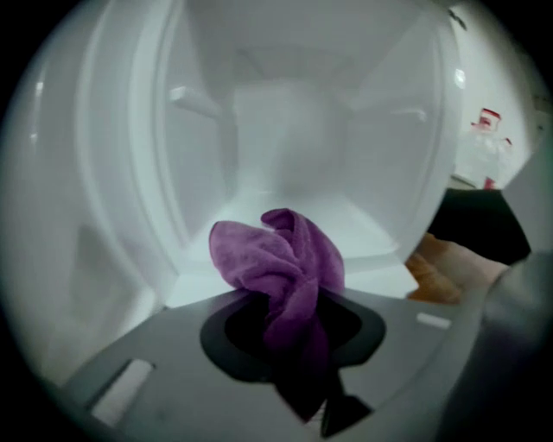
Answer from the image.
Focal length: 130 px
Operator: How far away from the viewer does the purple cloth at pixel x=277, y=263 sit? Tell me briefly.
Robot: The purple cloth at pixel x=277, y=263 appears at a camera distance of 9 centimeters.
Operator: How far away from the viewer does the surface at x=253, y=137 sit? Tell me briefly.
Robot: The surface at x=253, y=137 appears at a camera distance of 21 centimeters.
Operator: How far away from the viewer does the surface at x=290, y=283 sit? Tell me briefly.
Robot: The surface at x=290, y=283 appears at a camera distance of 9 centimeters.
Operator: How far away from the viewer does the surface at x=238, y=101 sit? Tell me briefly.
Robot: The surface at x=238, y=101 appears at a camera distance of 17 centimeters.
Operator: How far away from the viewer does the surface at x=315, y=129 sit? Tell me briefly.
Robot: The surface at x=315, y=129 appears at a camera distance of 20 centimeters.
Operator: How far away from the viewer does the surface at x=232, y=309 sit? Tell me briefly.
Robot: The surface at x=232, y=309 appears at a camera distance of 6 centimeters.
